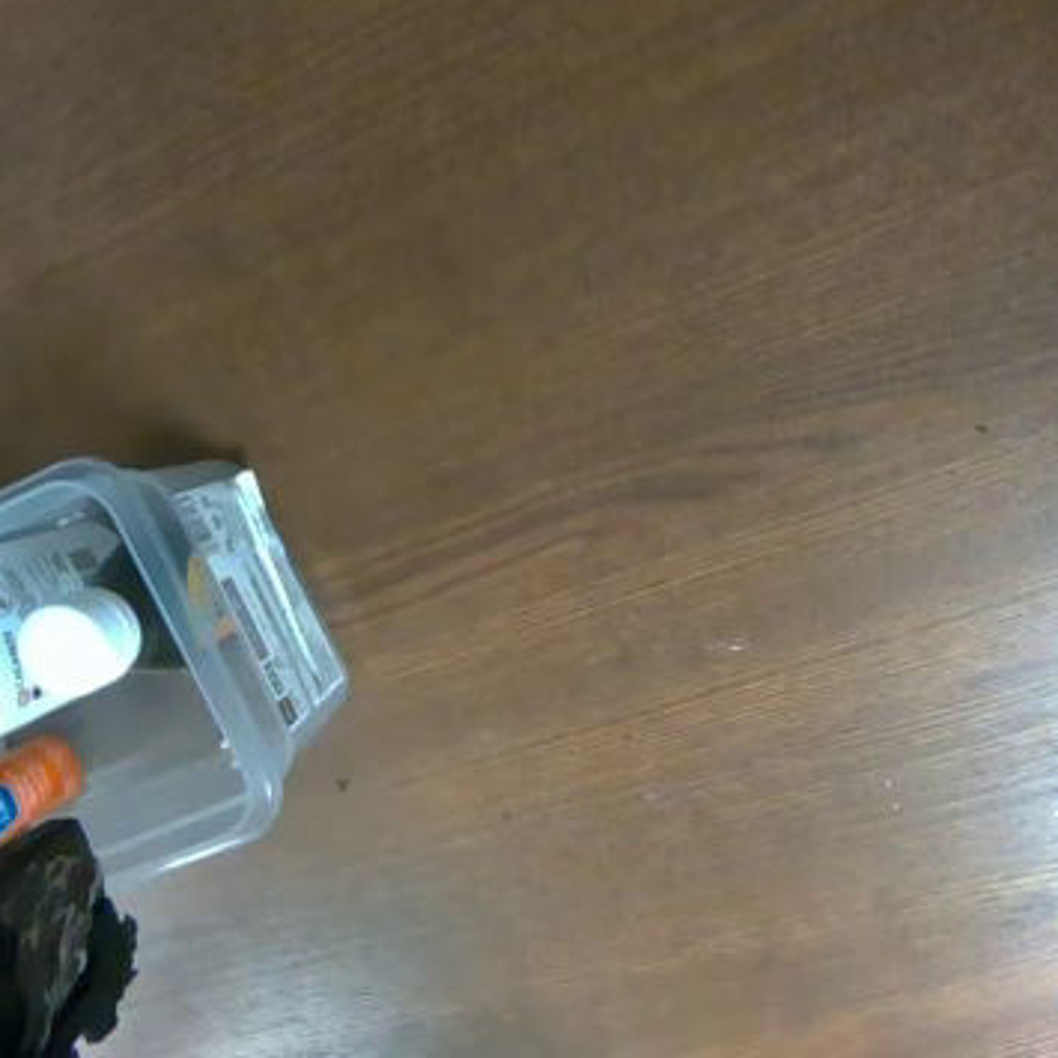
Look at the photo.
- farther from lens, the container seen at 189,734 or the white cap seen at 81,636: container
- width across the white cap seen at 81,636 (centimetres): 3.5
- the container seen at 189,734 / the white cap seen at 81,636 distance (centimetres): 15.0
